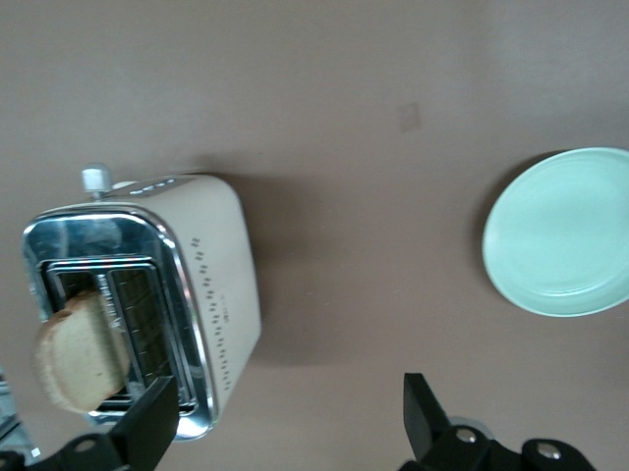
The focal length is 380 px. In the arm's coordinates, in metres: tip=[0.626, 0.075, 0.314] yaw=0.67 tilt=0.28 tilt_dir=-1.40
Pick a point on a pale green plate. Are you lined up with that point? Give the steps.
Pale green plate: at (555, 237)
Spot straight below the gripper: (345, 204)
Gap right in the image ≈ 0.246 m
Gap up in the image ≈ -0.034 m
Image right, in the arm's axes = (cos(yaw), sin(yaw)) = (cos(0.67), sin(0.67)) = (0.784, 0.621)
Image up, in the arm's axes = (-sin(yaw), cos(yaw)) = (-0.621, 0.784)
Move = gap right * image right + gap up * image up = 0.246 * (0.784, 0.621) + (-0.034) * (-0.621, 0.784) = (0.214, 0.126) m
Goal = tip + move = (0.626, 0.075) + (0.214, 0.126) = (0.840, 0.201) m
Distance to move = sqrt(0.214^2 + 0.126^2) = 0.248 m
Lined up (within 0.02 m)? 0.248 >= 0.02, so no
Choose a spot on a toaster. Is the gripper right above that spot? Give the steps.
Toaster: at (160, 244)
Spot straight below the gripper: (345, 204)
Gap right in the image ≈ -0.138 m
Gap up in the image ≈ 0.010 m (measured in the arm's xy plane; from this camera angle, the point appears below the landing spot)
Image right, in the arm's axes = (cos(yaw), sin(yaw)) = (cos(0.67), sin(0.67)) = (0.784, 0.621)
Image up, in the arm's axes = (-sin(yaw), cos(yaw)) = (-0.621, 0.784)
Move = gap right * image right + gap up * image up = -0.138 * (0.784, 0.621) + 0.010 * (-0.621, 0.784) = (-0.114, -0.078) m
Goal = tip + move = (0.626, 0.075) + (-0.114, -0.078) = (0.512, -0.003) m
Distance to move = sqrt((-0.114)^2 + (-0.078)^2) = 0.138 m
Lined up (within 0.02 m)? 0.138 >= 0.02, so no
